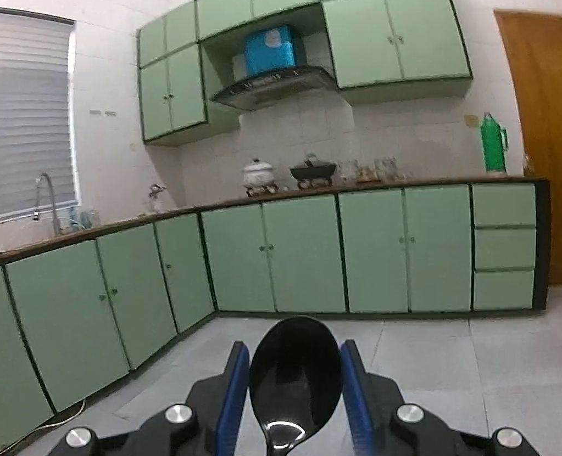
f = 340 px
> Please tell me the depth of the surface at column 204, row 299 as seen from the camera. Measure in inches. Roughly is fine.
About 87 in
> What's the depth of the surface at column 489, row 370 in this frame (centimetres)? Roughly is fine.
About 113 cm
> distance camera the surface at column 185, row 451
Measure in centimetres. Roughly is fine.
About 6 cm
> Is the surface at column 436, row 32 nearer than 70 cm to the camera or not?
No
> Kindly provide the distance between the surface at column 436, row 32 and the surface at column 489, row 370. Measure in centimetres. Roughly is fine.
About 178 cm
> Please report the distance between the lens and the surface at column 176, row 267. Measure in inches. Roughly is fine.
About 78 in
